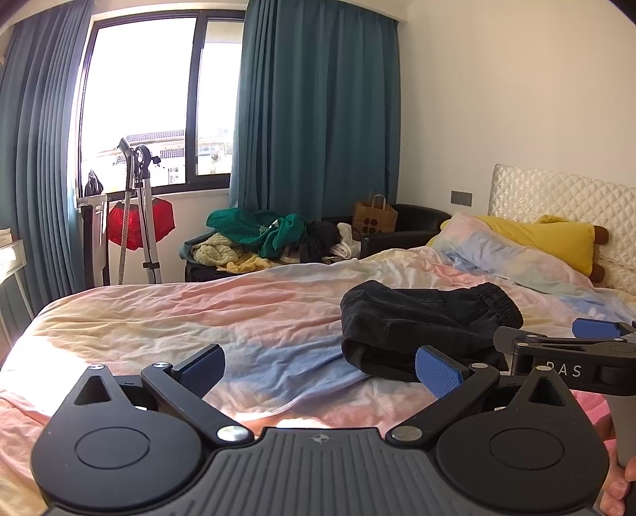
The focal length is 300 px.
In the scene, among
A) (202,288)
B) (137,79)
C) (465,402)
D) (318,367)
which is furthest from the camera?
(137,79)

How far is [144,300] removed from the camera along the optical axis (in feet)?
2.192

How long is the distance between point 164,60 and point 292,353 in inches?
84.78

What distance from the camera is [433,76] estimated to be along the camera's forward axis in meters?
1.679

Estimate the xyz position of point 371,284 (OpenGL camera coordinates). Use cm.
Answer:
(11.0, -1.9, -66.3)

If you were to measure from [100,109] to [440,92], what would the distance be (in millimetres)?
2384

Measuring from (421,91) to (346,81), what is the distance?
22.24 inches

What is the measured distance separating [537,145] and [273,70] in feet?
5.413

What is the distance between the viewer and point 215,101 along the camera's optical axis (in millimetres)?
1680

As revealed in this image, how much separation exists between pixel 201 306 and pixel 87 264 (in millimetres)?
690

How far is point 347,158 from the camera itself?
203.9 centimetres

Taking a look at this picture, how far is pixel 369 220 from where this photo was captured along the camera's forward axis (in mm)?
1974

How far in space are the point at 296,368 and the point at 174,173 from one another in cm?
180.9

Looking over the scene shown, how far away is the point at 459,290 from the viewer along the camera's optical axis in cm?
63.1

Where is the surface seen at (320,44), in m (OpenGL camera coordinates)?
(-0.013, 1.641, -1.643)

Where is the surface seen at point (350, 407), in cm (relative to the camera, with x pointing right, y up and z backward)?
(4.2, -19.4, -40.7)

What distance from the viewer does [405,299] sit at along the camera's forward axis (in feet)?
1.948

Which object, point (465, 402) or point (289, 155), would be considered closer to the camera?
point (465, 402)

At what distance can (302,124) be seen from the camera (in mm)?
1820

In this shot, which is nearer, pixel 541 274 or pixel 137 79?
pixel 541 274

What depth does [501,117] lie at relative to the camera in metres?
1.308

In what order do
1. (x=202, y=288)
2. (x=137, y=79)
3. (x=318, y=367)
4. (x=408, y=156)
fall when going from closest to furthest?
1. (x=318, y=367)
2. (x=202, y=288)
3. (x=137, y=79)
4. (x=408, y=156)
